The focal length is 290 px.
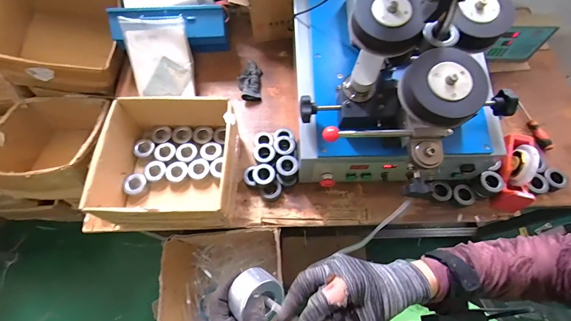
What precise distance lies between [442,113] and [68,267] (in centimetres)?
170.0

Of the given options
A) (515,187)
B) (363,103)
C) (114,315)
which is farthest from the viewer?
(114,315)

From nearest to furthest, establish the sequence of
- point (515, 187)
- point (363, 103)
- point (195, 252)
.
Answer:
point (363, 103) < point (515, 187) < point (195, 252)

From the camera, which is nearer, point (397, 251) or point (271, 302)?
point (271, 302)

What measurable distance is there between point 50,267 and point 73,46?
3.484 feet

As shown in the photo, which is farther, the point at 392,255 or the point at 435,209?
the point at 392,255

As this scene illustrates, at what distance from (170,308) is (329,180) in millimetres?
535

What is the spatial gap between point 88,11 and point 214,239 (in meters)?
0.891

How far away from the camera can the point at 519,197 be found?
770mm

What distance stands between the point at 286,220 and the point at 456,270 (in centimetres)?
53.0

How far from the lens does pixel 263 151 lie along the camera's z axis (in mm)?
850

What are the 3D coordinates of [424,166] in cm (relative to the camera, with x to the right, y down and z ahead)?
(27.6, 1.2, 58.5)

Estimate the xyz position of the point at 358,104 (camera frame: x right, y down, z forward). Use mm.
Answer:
(164, -127, 659)

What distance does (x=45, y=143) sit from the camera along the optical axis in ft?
3.453

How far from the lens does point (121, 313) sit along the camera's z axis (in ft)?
4.387

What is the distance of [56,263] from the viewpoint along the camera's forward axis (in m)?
1.394

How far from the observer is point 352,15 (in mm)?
559

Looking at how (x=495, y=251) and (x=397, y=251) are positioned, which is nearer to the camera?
(x=495, y=251)

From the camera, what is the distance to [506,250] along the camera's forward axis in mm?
358

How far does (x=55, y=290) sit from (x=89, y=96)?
38.37 inches

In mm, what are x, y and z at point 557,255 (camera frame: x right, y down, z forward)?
(309, 108, 337)

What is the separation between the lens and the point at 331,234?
135.6 centimetres

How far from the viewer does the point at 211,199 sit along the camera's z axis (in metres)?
0.855
